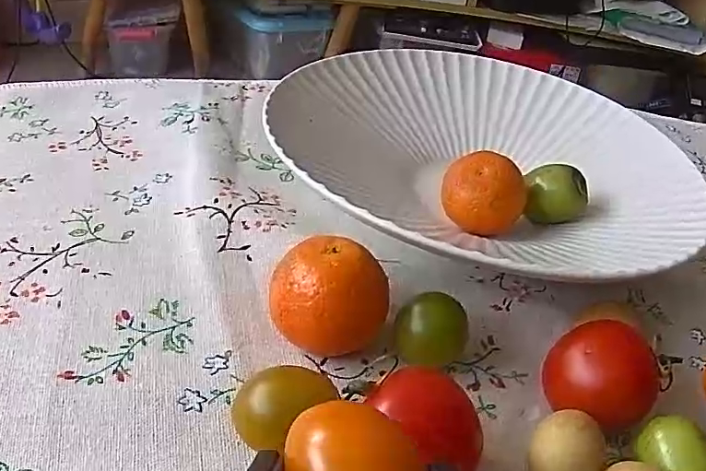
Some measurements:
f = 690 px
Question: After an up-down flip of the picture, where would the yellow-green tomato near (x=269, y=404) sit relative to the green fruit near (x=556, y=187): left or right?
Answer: left

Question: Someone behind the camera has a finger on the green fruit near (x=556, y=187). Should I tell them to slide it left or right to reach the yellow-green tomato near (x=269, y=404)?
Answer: left

